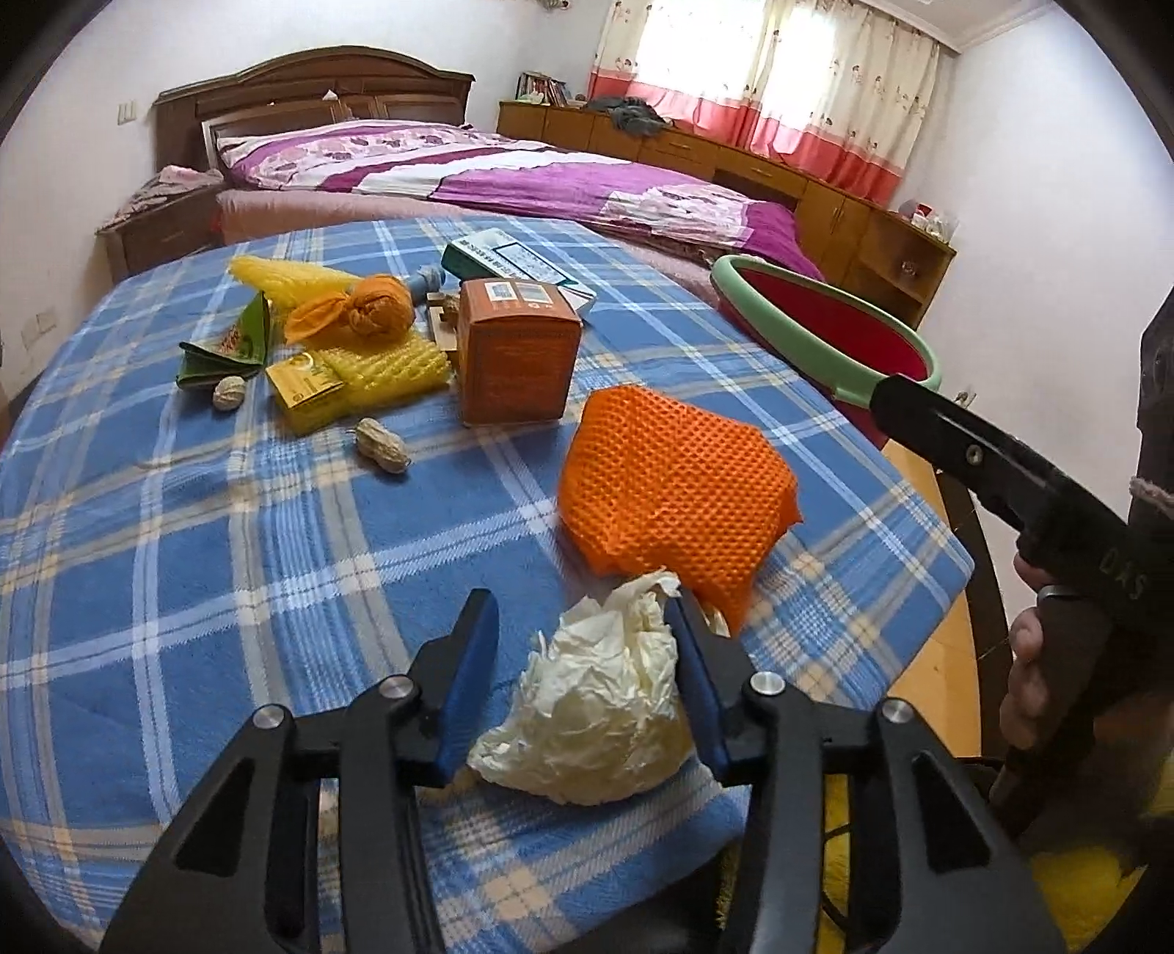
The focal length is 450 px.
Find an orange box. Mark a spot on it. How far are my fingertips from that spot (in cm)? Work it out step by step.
Where the fingertips would meet: pixel (581, 602), depth ≈ 13.1 cm
Orange box: pixel (518, 360), depth ≈ 16.9 cm
Forward = object depth - fingertip depth = 16.9 - 13.1 = 3.8 cm
Right of the fingertips ≈ -2.4 cm
Down from the fingertips ≈ -8.3 cm
Distance = sqrt(forward^2 + right^2 + down^2) = sqrt(3.8^2 + (-2.4)^2 + (-8.3)^2) = 9.4 cm
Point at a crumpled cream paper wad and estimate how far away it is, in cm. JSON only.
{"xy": [599, 716], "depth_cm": 8.3}
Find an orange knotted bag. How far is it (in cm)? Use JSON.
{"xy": [360, 312], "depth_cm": 17.9}
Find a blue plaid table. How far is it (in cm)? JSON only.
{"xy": [221, 529], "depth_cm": 12.4}
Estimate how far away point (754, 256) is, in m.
0.714
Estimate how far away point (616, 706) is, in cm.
8.4
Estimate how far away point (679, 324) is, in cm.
31.0
